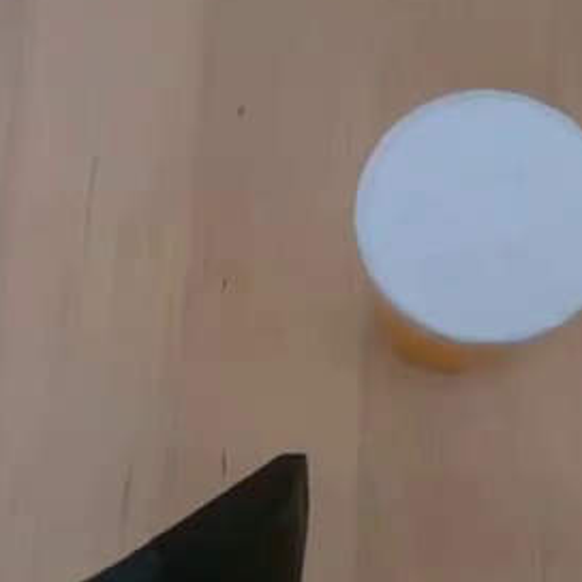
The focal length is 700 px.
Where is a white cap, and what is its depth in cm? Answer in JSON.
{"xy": [488, 200], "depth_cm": 11.6}
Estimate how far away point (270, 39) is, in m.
0.185
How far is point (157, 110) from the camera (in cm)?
18.1
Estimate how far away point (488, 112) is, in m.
0.118
